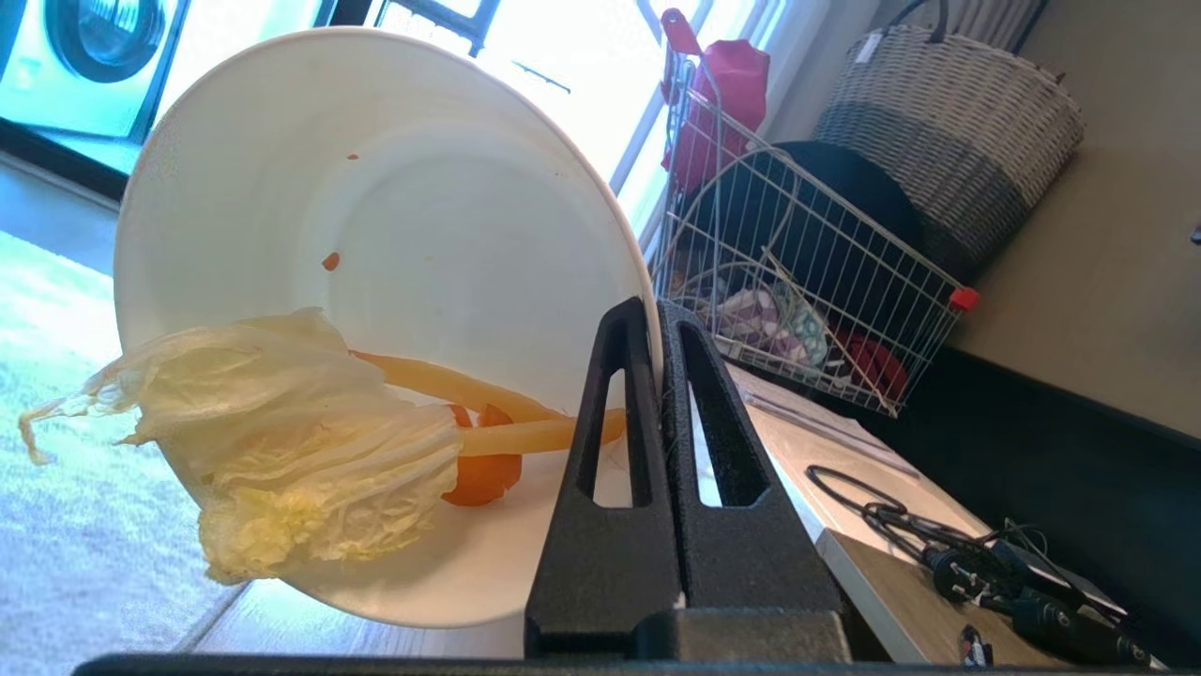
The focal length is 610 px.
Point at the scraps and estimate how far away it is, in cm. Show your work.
Position in the image: (281, 441)
Endpoints: (276, 317), (323, 559)
Span in pixels = sqrt((323 - 276)^2 + (559 - 317)^2) = 247 px
True span: about 6.0 cm
Depth = focal length * true span / span in pixels = 610 * 6.0 / 247 = 14.8 cm
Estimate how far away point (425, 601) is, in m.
0.150
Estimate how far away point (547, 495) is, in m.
0.172
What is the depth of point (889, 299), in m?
0.947
